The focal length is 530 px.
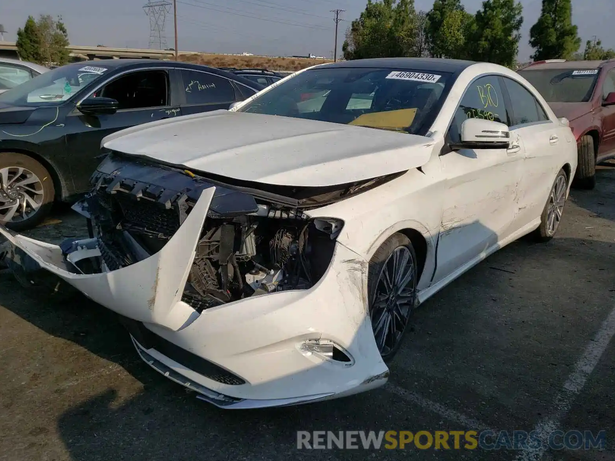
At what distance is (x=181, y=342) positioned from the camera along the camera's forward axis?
2338mm

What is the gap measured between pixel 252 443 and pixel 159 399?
1.93 feet

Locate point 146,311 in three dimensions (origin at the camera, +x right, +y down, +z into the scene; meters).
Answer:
(-0.70, 0.35, 2.29)

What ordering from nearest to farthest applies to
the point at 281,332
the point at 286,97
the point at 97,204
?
the point at 281,332
the point at 97,204
the point at 286,97

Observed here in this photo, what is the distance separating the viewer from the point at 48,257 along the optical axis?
10.1 ft

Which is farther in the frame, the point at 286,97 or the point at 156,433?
the point at 286,97

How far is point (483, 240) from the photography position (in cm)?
399

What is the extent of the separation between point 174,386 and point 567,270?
3810mm

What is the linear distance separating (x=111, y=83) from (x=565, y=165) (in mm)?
4792

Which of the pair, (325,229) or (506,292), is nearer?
(325,229)

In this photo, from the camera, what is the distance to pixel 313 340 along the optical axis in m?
2.36

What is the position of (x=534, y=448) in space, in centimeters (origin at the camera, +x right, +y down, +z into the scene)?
(109, 105, 255)

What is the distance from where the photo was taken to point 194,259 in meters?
2.39

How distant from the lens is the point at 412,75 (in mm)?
3805

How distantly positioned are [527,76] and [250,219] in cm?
776

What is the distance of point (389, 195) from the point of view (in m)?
2.80

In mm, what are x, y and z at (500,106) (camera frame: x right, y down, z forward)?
(1552, -998, 4247)

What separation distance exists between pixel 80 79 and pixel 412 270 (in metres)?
4.31

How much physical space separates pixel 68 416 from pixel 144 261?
96 cm

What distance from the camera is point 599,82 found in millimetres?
8053

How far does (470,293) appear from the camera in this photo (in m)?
4.33

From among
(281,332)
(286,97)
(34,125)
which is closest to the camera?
(281,332)

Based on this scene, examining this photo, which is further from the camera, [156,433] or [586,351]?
[586,351]
